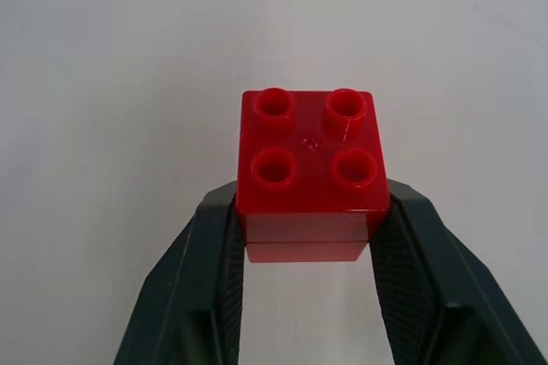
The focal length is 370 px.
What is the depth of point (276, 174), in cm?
7.8
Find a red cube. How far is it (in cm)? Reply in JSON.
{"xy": [309, 171], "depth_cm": 7.8}
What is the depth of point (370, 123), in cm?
8.5
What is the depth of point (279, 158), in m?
0.08
